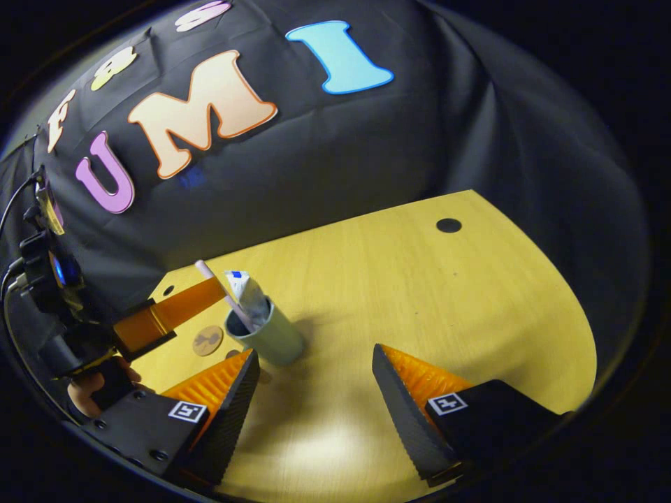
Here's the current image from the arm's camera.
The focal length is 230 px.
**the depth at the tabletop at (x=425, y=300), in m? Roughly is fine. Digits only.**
0.30

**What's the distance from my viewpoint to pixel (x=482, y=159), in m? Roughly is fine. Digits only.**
0.46

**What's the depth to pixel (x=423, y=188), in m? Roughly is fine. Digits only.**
0.52

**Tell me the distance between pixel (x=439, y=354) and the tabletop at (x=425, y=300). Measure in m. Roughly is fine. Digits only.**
0.09

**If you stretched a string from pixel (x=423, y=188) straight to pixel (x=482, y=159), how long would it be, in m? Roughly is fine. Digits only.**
0.21

